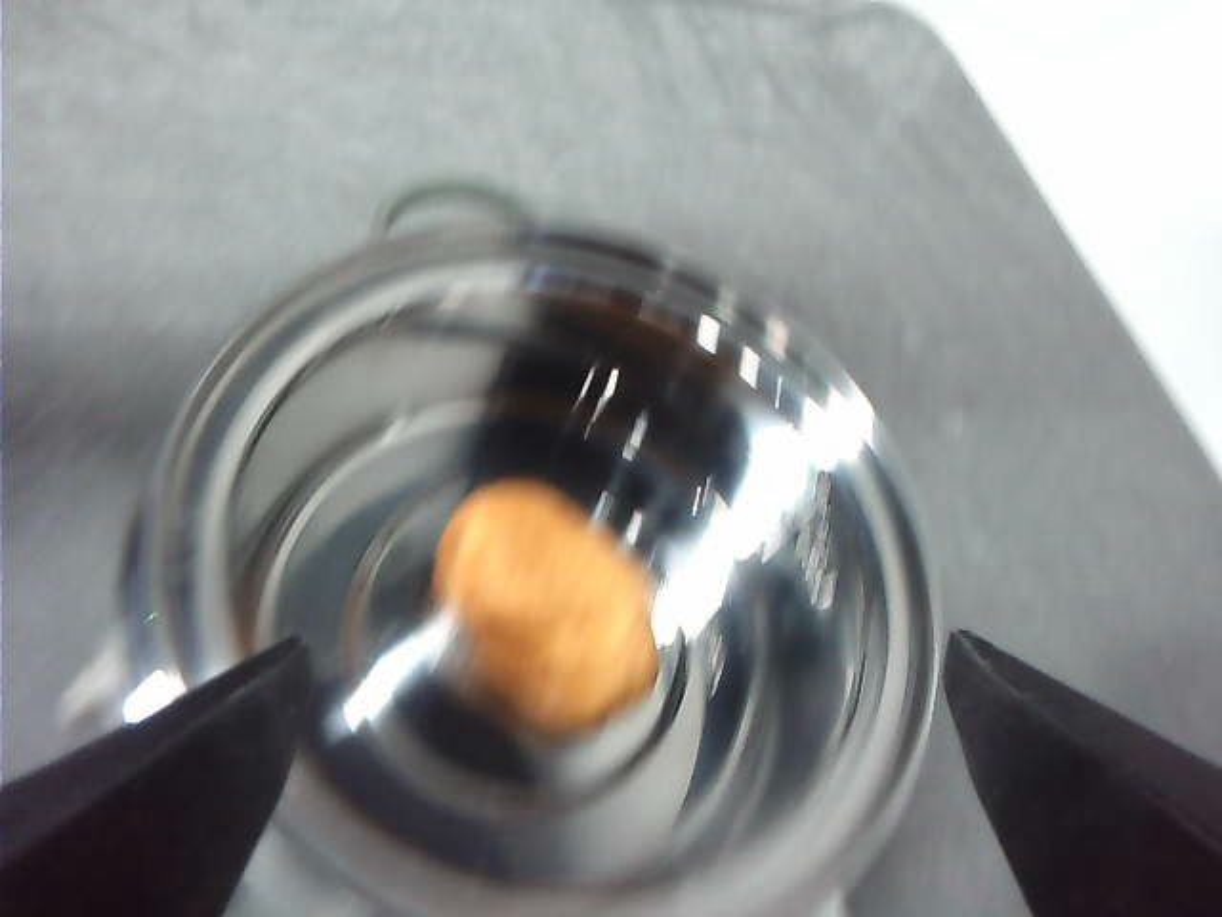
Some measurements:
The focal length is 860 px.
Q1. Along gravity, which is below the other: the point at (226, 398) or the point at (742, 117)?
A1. point at (742, 117)

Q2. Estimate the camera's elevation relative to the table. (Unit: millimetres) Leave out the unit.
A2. 360

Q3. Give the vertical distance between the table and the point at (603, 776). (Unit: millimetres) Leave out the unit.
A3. 41

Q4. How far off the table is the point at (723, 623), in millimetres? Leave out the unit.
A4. 58

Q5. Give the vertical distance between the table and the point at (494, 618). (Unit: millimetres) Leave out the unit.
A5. 90

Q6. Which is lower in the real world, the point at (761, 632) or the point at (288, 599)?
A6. point at (288, 599)

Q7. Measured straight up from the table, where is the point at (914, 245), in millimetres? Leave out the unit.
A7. 0

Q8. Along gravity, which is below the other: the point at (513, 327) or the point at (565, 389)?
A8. point at (565, 389)

